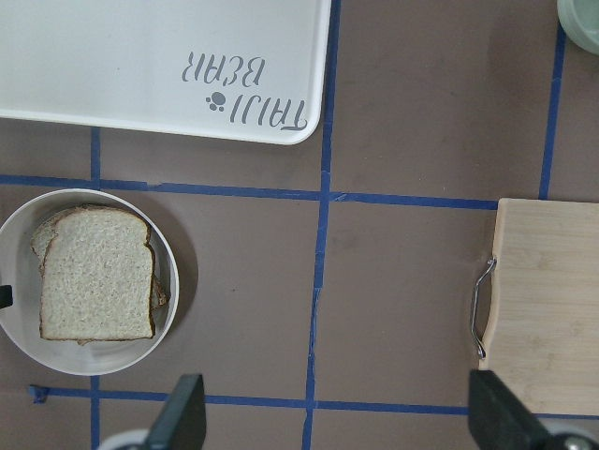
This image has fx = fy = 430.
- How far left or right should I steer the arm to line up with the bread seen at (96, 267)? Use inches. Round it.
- In the left-right direction, the bread seen at (96, 267) is displaced from the claw by 9 inches to the left.
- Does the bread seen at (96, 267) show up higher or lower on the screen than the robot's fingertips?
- In the photo, the bread seen at (96, 267) appears higher than the robot's fingertips.
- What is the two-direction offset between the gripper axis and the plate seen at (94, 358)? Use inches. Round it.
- Aligning the claw with the plate seen at (94, 358) in the end effector's frame takes 10 inches to the left and 5 inches down.
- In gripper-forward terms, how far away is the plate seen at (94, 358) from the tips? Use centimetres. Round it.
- In the gripper's forward direction, the gap from the tips to the plate seen at (94, 358) measures 31 centimetres.
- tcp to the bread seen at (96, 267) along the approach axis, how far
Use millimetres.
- The approach depth from the fingertips to the bread seen at (96, 267) is about 275 millimetres.
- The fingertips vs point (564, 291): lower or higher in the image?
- In the image, the fingertips appear lower than point (564, 291).
